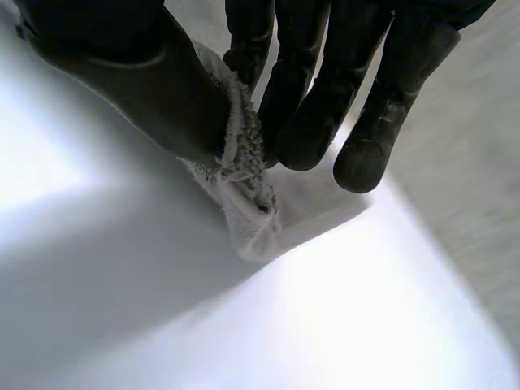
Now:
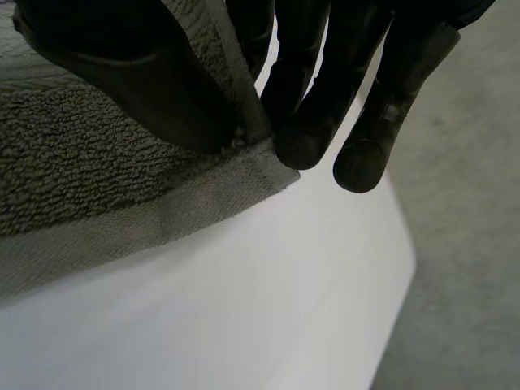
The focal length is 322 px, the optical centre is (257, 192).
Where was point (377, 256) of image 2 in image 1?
[486, 375]
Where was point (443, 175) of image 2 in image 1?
[518, 262]
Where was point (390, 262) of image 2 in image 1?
[500, 377]
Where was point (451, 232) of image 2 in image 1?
out of view
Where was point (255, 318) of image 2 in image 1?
out of view
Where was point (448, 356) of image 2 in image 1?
out of view
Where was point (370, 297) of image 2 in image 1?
out of view
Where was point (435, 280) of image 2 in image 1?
out of view
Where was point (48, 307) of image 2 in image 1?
out of view
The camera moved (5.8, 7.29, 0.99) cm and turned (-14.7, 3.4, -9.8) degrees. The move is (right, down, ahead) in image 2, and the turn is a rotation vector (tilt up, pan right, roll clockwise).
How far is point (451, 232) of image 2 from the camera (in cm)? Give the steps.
In image 1: out of view, so can't triangulate
Depth ≈ 57.0 cm
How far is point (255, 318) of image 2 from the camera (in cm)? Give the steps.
In image 1: out of view, so can't triangulate
Depth ≈ 24.5 cm
